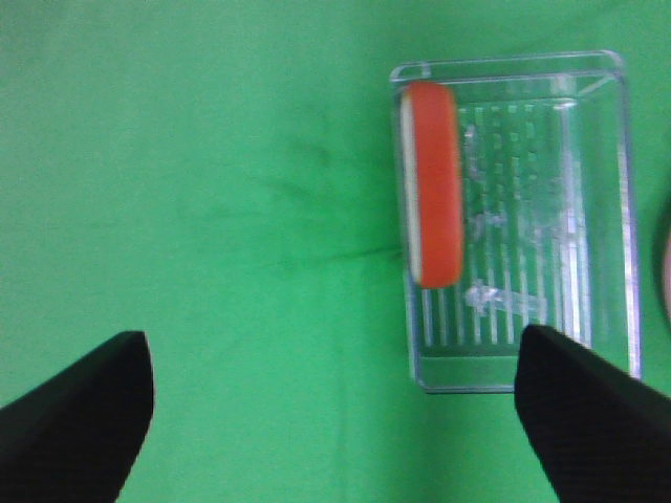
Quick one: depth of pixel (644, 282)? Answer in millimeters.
353 millimeters
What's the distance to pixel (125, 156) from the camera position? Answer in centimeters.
36.1 centimeters
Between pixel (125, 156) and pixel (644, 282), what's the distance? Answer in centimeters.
36.4 centimeters
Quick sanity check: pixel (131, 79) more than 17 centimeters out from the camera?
yes
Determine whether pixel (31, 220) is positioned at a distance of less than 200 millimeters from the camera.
no
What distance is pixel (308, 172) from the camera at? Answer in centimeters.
35.7 centimeters
